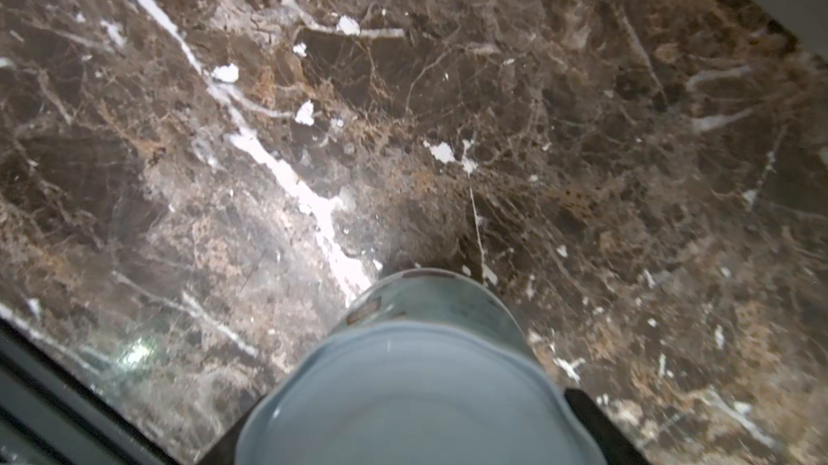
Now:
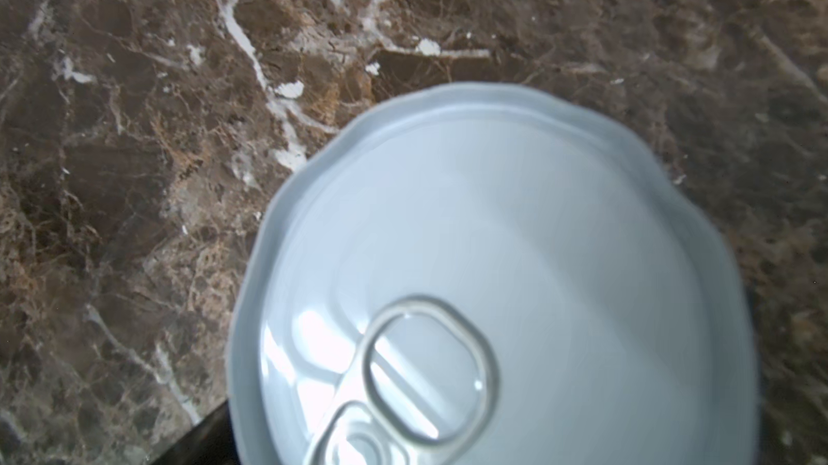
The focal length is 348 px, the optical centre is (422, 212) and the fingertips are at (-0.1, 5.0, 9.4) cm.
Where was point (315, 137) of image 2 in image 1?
[262, 122]
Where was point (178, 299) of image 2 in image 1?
[187, 261]
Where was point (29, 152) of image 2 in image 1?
out of view
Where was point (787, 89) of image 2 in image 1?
[631, 68]
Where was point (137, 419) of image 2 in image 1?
[188, 339]
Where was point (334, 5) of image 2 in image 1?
out of view
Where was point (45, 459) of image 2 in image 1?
[130, 369]
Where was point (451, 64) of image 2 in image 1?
[371, 44]
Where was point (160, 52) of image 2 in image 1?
[73, 30]
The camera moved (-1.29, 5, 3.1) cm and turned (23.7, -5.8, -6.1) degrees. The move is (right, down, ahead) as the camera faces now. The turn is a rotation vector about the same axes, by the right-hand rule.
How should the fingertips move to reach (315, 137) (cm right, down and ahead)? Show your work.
Match in image 1: (262, 122)
Lens distortion: small
With the camera's turn undone = (262, 122) rotated by (-23.7, 5.8, 6.1) degrees = (309, 255)
Disparity in y = 255 − 137 = 118 px
Pixels from centre = 255 − 212 = 43 px
Depth = (focal length × move down − pixels from centre × move ahead) / disparity = (348 × 5 − 43 × 3.1) / 118 = (1740 − 133.3) / 118 = 1606.7 / 118 = 13.6 cm
Right of the camera = (x − centre x) × depth / focal length = (315 − 422) × 13.6 / 348 = -4.2 cm
Down from the camera = (y − centre y) × depth / focal length = (137 − 212) × 13.6 / 348 = -2.9 cm
Offset = (right, down, depth) − fingertips = (-4.2, -2.9, 13.6) − (-0.1, 5.0, 9.4) = (-4.1, -7.9, 4.2) cm
Between the fingers? no
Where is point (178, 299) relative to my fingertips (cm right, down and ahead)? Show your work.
Match in image 1: (187, 261)
Lens distortion: small
With the camera's turn undone = (187, 261) rotated by (-23.7, 5.8, 6.1) degrees = (195, 390)
Disparity in y = 390 − 299 = 91 px
Pixels from centre = 390 − 212 = 178 px
Depth = (focal length × move down − pixels from centre × move ahead) / disparity = (348 × 5 − 178 × 3.1) / 91 = (1740 − 551.8) / 91 = 1188.2 / 91 = 13.1 cm
Right of the camera ≈ -9.2 cm
Down from the camera ≈ 3.1 cm
Offset = (right, down, depth) − fingertips = (-9.2, 3.1, 13.1) − (-0.1, 5.0, 9.4) = (-9.1, -1.9, 3.7) cm
Between the fingers? no
